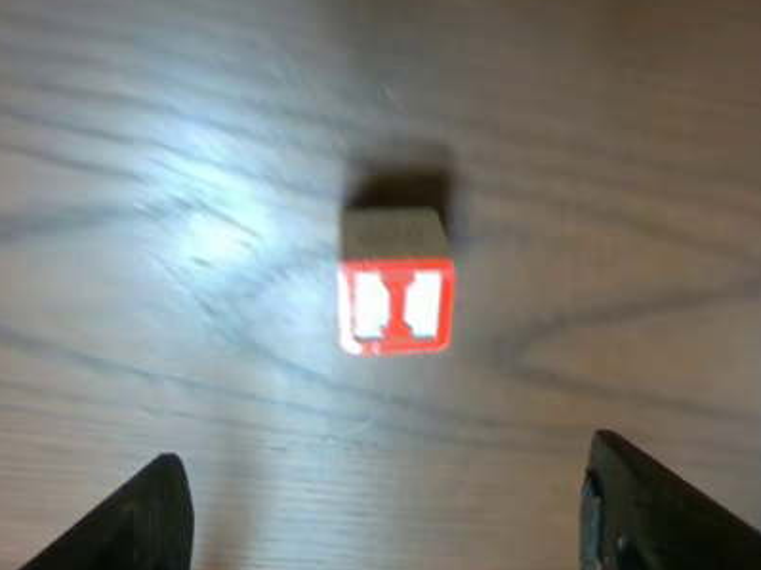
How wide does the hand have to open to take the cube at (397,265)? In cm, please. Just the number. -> 2.9
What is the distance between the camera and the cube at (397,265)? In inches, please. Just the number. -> 6.1
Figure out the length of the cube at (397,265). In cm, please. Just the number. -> 4.1
